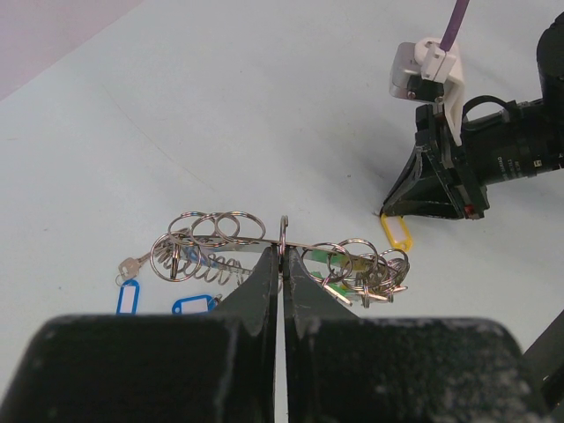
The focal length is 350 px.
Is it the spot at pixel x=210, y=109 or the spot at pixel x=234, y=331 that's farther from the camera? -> spot at pixel x=210, y=109
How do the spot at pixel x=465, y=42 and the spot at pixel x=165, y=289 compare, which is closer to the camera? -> spot at pixel x=165, y=289
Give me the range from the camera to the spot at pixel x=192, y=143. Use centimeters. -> 44.9
